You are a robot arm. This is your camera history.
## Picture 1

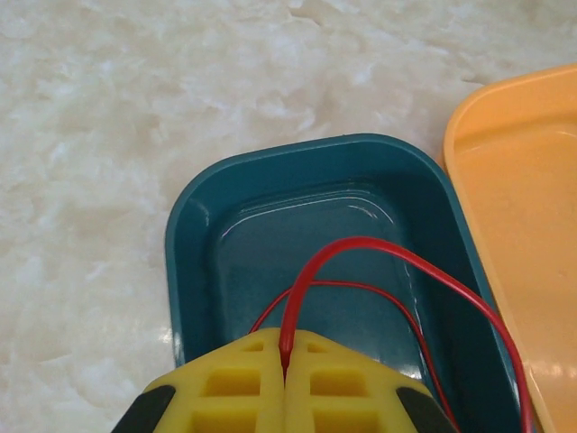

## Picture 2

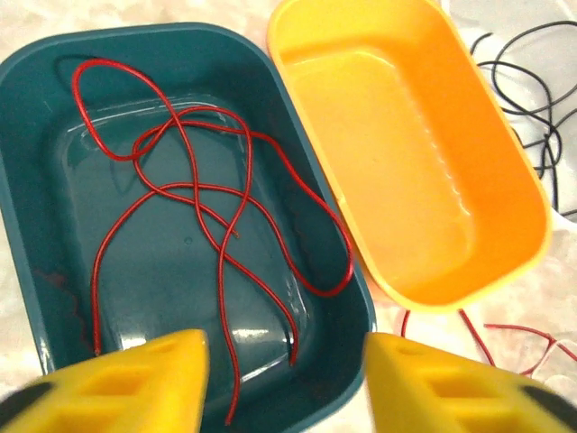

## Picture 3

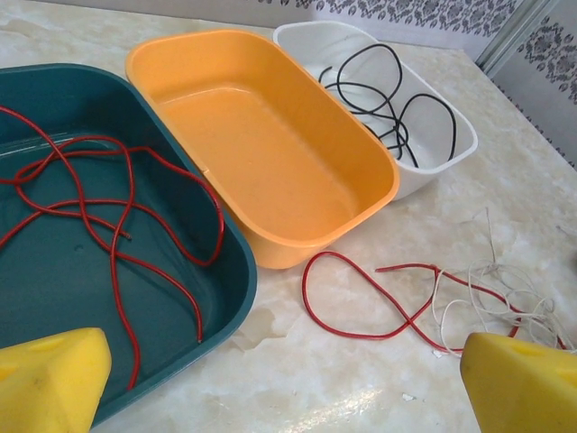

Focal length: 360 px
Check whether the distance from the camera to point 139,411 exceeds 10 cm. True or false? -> True
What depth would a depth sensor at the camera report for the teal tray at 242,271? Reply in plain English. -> Roughly 22.5 cm from the viewpoint.
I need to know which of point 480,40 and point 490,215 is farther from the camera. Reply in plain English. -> Point 480,40, it's more distant.
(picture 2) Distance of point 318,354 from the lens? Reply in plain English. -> The camera is 23.8 cm from point 318,354.
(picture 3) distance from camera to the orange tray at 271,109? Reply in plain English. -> I'd estimate 39.9 cm.
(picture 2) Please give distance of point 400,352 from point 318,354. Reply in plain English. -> It's about 17.1 cm.
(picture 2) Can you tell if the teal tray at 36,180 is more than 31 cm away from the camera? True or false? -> False
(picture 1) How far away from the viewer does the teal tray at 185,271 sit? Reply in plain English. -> Looks like 20.1 cm.
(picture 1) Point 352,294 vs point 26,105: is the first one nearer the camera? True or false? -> True
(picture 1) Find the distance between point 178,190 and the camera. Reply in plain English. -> It's about 27.2 cm away.
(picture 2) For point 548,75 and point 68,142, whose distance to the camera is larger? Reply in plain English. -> Point 548,75 lies farther out.
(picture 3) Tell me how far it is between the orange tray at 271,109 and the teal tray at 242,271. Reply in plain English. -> Roughly 23.4 cm.
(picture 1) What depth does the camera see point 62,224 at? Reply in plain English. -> It's about 26.7 cm away.
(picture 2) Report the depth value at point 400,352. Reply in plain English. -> Roughly 7.8 cm.
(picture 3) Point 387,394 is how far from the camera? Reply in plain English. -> It's about 26.5 cm away.
